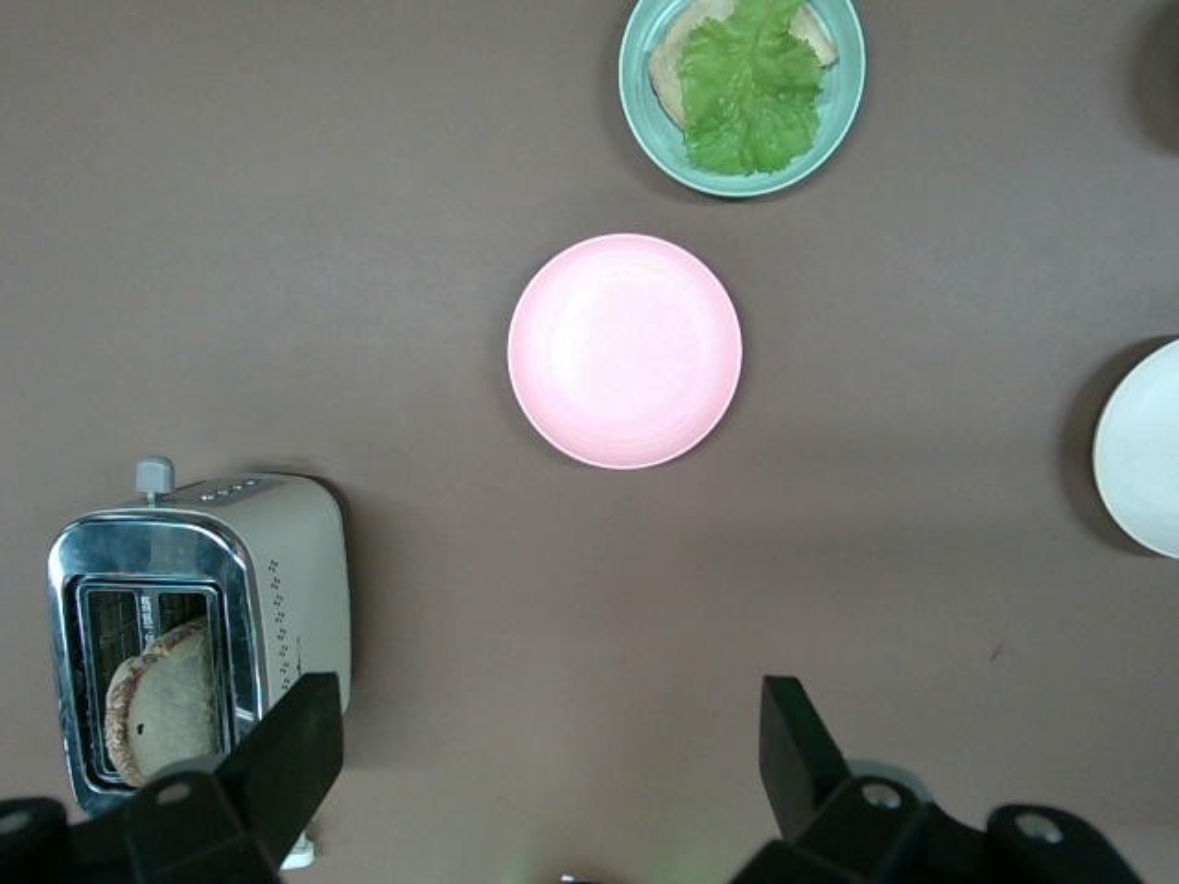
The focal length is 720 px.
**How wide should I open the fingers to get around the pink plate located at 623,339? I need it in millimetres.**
199 millimetres

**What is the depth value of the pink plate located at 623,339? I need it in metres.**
0.630 metres

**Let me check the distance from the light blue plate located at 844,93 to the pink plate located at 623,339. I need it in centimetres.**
26.9 centimetres

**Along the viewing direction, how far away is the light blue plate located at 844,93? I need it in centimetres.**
57.9 centimetres

